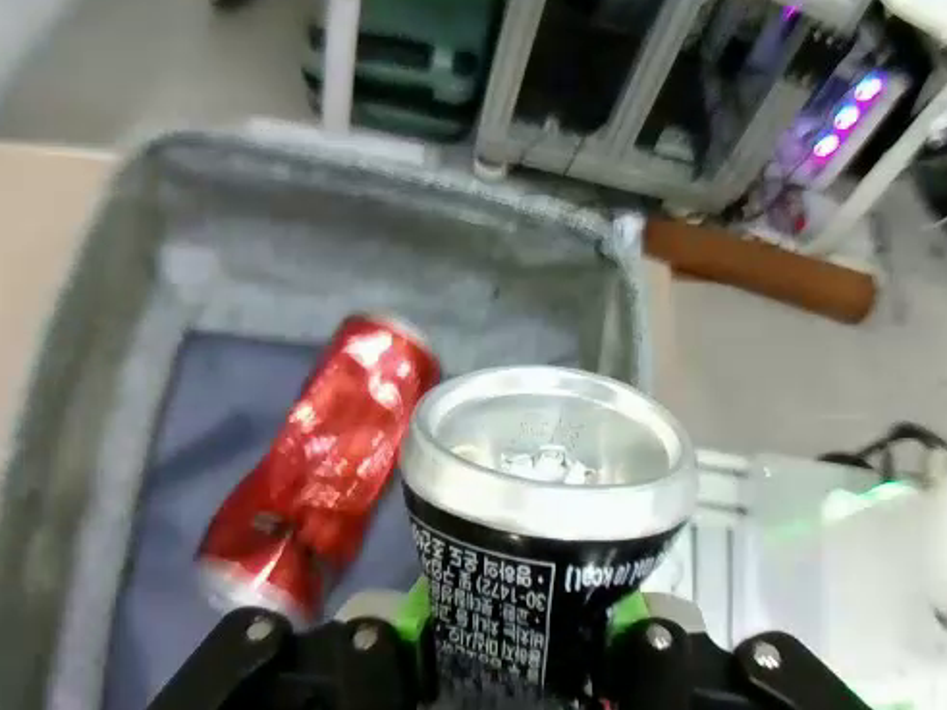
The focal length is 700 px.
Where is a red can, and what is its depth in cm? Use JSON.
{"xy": [315, 473], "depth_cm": 25.8}
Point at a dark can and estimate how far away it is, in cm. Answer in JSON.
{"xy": [544, 531], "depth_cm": 9.3}
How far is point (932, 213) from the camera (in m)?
2.012
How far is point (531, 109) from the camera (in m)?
1.458
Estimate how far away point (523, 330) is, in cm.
33.8
